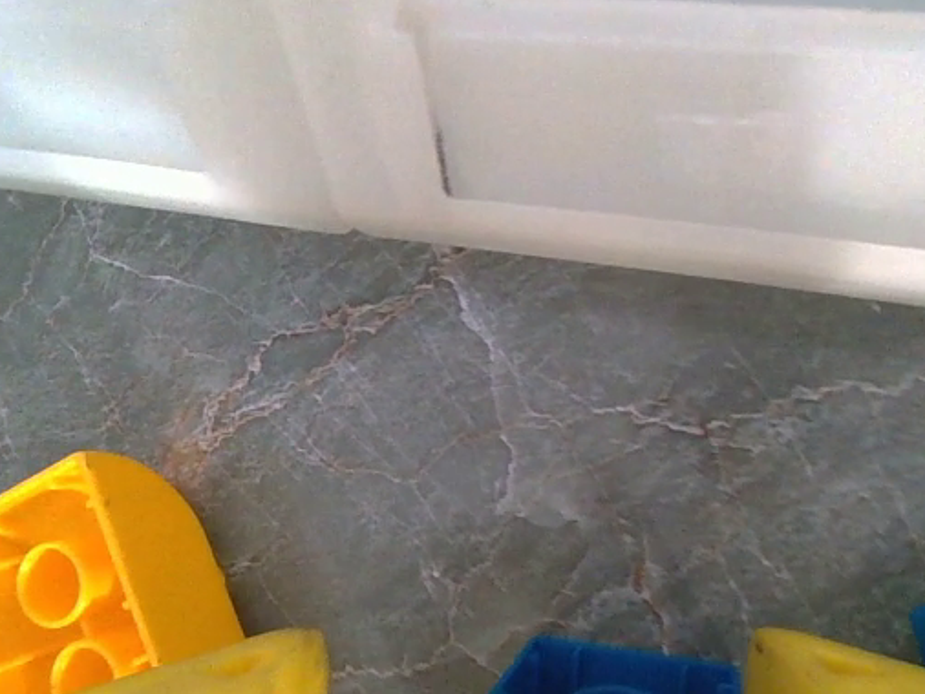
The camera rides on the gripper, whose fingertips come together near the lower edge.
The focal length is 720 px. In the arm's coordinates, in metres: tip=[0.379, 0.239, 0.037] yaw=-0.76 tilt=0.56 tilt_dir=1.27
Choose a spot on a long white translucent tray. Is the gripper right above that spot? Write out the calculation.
Long white translucent tray: pixel (732, 137)
Spot straight below the gripper: (538, 664)
Offset right in the image ≈ 0.026 m
Offset up in the image ≈ 0.059 m
Image right, in the arm's axes = (cos(yaw), sin(yaw)) = (cos(-0.76), sin(-0.76)) = (0.725, -0.689)
Image up, in the arm's axes = (-sin(yaw), cos(yaw)) = (0.689, 0.725)
Move = offset right × image right + offset up × image up = 0.026 × (0.725, -0.689) + 0.059 × (0.689, 0.725) = (0.060, 0.025) m
Goal = tip + move = (0.379, 0.239) + (0.060, 0.025) = (0.439, 0.264) m
Length of the move = √(0.060² + 0.025²) = 0.065 m
Lined up (within 0.02 m)? 0.065 ≥ 0.02, so no
